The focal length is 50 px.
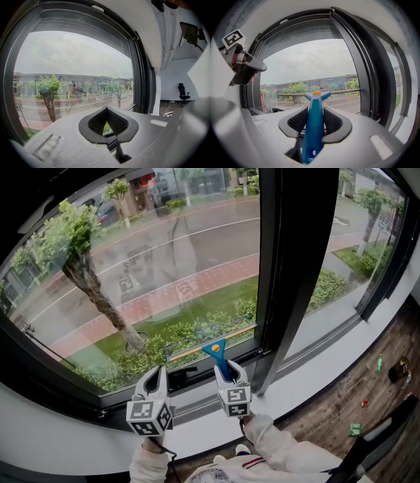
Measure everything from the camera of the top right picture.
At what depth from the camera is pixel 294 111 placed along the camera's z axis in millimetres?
67

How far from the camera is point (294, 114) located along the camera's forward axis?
0.060m

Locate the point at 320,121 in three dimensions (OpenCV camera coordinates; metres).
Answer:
(0.008, 0.070, 0.076)

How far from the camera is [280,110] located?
151 mm

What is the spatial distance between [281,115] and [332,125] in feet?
0.259

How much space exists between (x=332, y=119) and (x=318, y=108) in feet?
0.123

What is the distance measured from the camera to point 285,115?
2.03 inches

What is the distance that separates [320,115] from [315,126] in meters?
0.024

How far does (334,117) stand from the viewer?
0.063 meters

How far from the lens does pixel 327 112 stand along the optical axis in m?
0.079

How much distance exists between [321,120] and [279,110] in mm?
174

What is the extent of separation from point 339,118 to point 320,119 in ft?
0.130

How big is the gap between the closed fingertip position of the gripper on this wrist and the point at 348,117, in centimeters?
7.5

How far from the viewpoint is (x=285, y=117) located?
1.93 inches

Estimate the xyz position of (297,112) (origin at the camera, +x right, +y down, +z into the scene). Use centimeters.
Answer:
(-2.9, 4.6, 6.9)

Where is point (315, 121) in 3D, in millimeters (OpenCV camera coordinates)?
(-1, 69, 74)

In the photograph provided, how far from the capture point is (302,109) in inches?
3.17

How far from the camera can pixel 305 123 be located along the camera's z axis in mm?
83

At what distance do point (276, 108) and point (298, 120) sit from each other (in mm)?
168
